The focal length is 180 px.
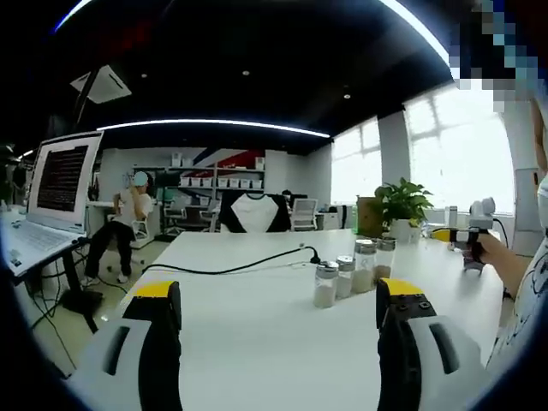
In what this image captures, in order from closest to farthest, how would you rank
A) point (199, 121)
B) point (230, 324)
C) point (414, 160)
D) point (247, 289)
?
1. point (230, 324)
2. point (247, 289)
3. point (414, 160)
4. point (199, 121)

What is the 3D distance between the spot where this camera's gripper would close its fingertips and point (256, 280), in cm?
35.7

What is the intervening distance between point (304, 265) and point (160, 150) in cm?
569.8

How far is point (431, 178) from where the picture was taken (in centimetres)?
188.0

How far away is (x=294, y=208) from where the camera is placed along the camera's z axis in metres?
3.074

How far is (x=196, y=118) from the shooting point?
11.583 ft

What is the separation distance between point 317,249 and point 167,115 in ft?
13.829

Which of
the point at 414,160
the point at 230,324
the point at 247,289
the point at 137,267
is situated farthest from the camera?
the point at 414,160

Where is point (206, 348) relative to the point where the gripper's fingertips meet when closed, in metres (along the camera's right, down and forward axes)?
(-0.101, 0.155, 0.052)

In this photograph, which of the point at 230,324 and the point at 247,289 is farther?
the point at 247,289

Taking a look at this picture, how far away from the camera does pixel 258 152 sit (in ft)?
17.715

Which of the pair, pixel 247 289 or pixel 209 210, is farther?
pixel 209 210

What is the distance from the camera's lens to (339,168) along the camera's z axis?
13.651ft

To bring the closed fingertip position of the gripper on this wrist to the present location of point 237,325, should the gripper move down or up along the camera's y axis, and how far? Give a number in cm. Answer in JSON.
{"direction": "down", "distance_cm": 15.5}

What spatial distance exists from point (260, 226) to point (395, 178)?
2.505 meters

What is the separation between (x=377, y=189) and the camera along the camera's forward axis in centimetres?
100.9

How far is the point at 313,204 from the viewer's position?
3.182 meters

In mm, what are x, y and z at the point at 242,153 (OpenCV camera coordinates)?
(-1139, -1519, 5278)

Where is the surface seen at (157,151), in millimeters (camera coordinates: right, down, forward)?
(-3768, -1605, 4419)

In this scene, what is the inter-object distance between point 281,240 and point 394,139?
2.784m

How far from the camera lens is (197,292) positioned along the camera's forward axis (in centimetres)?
33.8

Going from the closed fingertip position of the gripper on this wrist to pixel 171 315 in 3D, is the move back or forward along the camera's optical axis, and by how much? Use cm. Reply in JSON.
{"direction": "back", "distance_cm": 5.9}

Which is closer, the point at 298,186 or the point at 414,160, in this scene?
the point at 414,160

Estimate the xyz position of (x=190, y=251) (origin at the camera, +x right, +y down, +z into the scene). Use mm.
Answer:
(-349, 186, 624)

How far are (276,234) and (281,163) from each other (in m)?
4.613

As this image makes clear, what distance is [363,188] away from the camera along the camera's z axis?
3379 mm

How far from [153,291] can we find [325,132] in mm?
4843
